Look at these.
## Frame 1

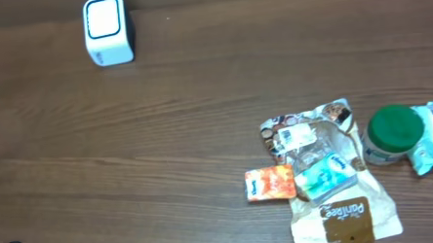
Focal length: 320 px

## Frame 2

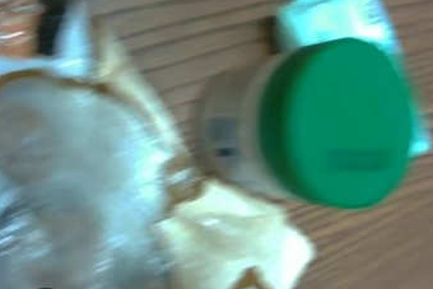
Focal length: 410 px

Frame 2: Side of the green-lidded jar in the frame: right.
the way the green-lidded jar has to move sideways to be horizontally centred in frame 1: left.
